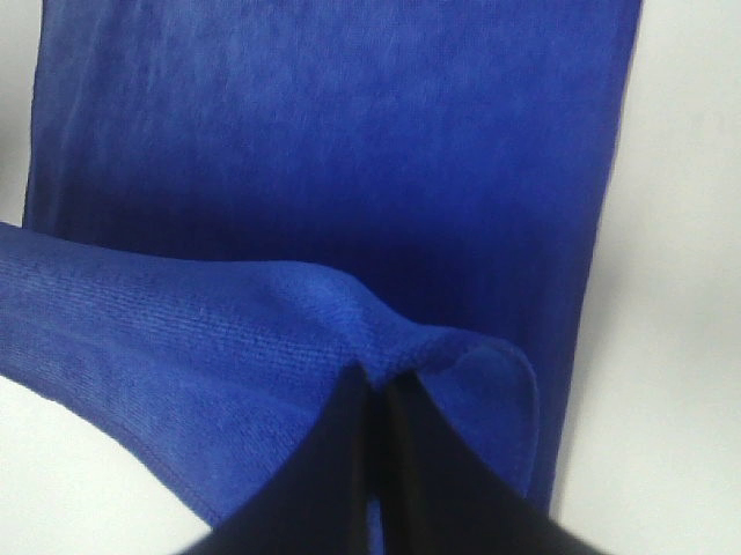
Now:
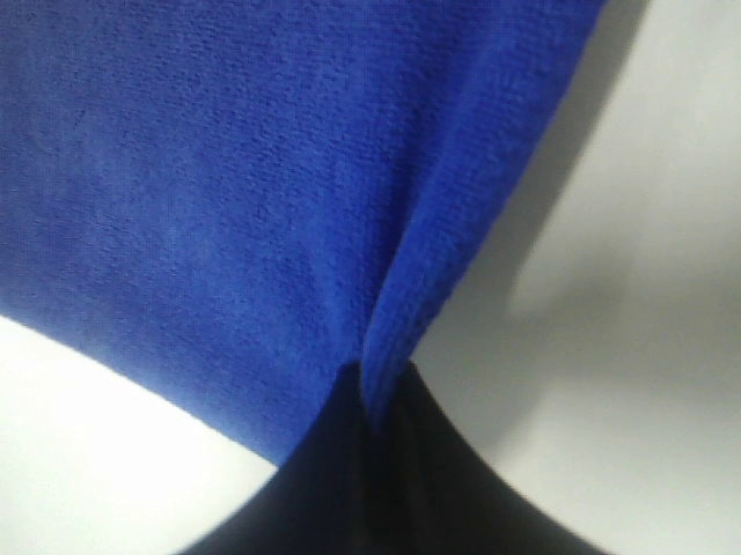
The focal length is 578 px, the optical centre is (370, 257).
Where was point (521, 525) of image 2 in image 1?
on the gripper
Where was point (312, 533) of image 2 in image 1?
on the gripper
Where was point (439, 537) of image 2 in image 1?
on the gripper
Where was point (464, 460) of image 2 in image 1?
on the gripper
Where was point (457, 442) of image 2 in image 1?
on the gripper
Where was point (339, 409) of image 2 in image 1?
on the gripper
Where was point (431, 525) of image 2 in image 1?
on the gripper
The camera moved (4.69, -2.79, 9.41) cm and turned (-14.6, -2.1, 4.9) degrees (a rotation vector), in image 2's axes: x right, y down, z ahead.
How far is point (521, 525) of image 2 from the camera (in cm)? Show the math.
Same point in image 1: it moves with the camera, so can't triangulate
Estimated depth ≈ 6.5 cm
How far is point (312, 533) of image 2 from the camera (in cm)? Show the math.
Same point in image 1: it moves with the camera, so can't triangulate
Estimated depth ≈ 6.4 cm
